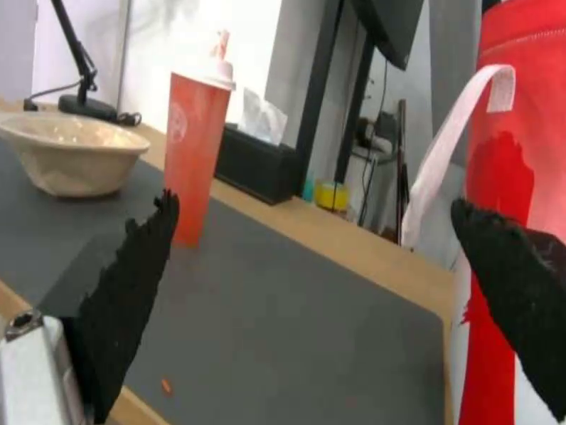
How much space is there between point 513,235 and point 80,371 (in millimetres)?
114

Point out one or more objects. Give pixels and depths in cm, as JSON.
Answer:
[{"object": "red drink cup", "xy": [195, 154], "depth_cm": 44.7}, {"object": "beige paper-pulp bowl", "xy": [66, 152], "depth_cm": 45.9}, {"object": "takeout bag", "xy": [558, 129], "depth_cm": 16.6}]

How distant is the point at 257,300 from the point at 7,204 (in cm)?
33.0

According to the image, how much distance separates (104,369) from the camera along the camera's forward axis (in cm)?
8.3

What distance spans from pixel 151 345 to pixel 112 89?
1011 millimetres

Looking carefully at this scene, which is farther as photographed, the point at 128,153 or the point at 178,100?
the point at 128,153

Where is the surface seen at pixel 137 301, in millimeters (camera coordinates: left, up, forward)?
(41, -19, 97)

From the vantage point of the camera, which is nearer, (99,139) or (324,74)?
(99,139)

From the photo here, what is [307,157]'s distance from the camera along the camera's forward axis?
1.039 metres

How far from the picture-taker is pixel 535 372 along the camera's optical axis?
0.290 ft

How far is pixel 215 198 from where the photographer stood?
2.278 feet

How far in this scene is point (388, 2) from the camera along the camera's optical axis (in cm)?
103.2

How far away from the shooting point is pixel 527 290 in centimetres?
8.9

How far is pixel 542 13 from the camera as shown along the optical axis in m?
0.178

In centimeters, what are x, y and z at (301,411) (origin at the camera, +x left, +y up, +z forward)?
(-1.7, -14.0, 32.5)

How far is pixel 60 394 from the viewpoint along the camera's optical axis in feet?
0.210

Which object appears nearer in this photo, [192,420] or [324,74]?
[192,420]

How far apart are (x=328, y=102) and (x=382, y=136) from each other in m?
1.286
